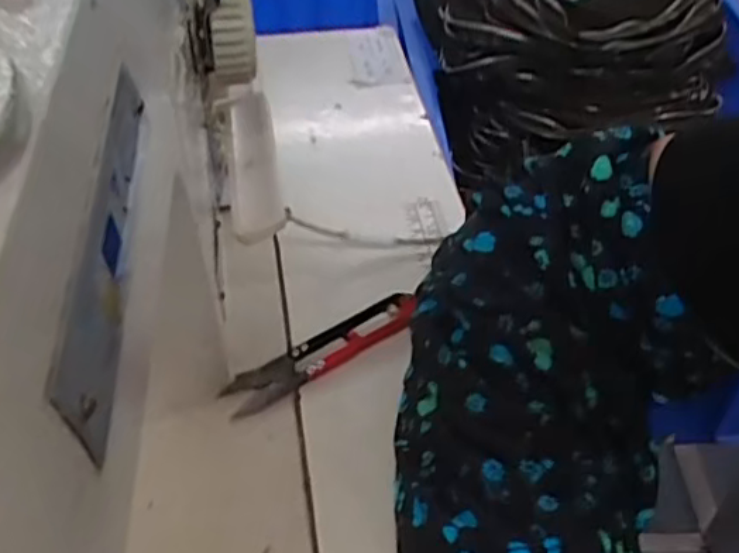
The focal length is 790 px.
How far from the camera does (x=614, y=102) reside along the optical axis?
2.576ft

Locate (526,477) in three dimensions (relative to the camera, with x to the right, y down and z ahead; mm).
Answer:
(52, 66, 261)

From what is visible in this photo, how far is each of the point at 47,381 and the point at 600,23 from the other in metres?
0.731

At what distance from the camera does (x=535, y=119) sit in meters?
0.764

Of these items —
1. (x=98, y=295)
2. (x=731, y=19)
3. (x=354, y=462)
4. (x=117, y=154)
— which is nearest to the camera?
(x=98, y=295)

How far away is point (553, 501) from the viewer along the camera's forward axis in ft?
0.829

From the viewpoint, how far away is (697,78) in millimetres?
786

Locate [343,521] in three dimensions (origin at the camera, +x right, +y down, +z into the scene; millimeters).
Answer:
(-11, 100, 323)

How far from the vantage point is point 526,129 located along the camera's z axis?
0.778 m

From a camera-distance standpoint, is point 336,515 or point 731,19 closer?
point 336,515

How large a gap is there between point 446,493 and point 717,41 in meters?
0.642

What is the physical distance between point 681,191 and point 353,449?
17.1 cm

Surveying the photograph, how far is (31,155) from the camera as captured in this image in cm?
14.2

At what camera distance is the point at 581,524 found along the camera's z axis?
0.255 metres

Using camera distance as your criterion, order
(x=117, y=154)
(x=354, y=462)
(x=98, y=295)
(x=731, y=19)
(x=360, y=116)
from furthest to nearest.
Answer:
(x=731, y=19) > (x=360, y=116) > (x=354, y=462) > (x=117, y=154) > (x=98, y=295)

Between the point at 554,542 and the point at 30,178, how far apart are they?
0.187 m

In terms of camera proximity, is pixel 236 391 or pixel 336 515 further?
pixel 236 391

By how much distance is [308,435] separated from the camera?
352 millimetres

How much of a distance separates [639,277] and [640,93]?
0.535 meters

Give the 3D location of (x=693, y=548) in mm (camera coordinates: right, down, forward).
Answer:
(395, 331, 964)

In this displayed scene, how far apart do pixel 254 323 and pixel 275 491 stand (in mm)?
107

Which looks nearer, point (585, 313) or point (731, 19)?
point (585, 313)

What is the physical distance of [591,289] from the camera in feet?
1.008
